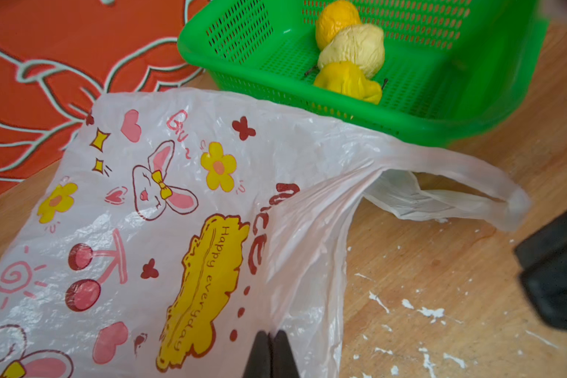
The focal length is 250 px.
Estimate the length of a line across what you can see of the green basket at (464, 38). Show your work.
True size: about 31.4 cm
Edge pixels: (204, 67), (534, 67)
Apparent size = 534 - 204 = 330 px
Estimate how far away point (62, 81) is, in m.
0.360
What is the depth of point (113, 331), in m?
0.223
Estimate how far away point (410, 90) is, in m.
0.333
